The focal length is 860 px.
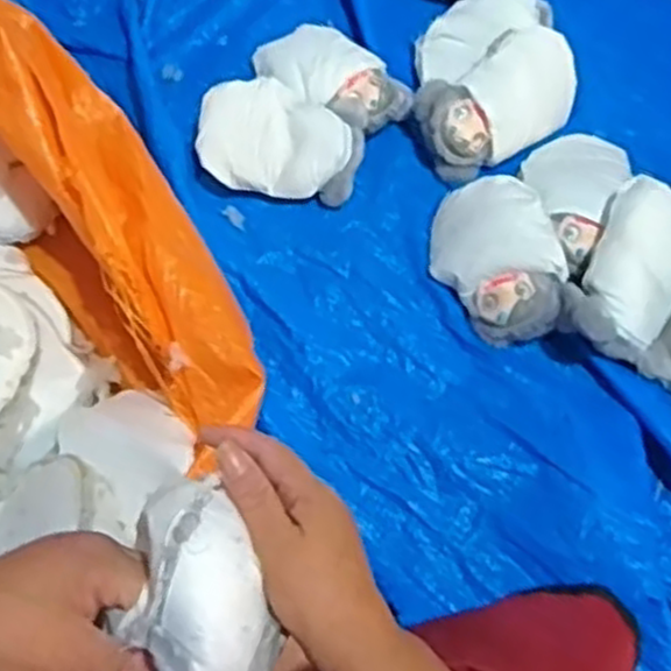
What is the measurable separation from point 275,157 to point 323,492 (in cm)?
54.7

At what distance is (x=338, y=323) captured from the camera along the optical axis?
90.0 cm

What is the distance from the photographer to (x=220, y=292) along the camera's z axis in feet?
2.394

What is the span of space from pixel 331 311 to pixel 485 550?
27.9cm

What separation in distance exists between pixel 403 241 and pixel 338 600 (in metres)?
0.582

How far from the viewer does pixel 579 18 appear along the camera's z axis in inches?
43.02

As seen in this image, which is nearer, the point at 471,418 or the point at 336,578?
the point at 336,578

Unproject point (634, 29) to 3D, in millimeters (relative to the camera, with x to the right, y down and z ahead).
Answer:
(349, -364, 1081)

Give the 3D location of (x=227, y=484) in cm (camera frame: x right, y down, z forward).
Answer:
(-5.7, 7.6, 44.0)

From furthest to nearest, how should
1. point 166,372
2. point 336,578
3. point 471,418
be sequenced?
1. point 471,418
2. point 166,372
3. point 336,578

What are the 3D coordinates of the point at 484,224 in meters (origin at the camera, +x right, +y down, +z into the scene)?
(0.146, -0.113, 0.901)

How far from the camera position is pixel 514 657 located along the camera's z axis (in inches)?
18.96

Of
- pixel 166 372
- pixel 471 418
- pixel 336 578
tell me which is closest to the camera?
pixel 336 578

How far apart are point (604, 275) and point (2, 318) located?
1.857 ft

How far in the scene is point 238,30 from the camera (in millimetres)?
1055

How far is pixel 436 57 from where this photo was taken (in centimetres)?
101.0

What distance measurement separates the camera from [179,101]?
40.31 inches

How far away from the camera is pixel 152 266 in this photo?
72.7cm

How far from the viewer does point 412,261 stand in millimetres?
952

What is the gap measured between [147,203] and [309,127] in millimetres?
246

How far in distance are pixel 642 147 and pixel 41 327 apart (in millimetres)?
680
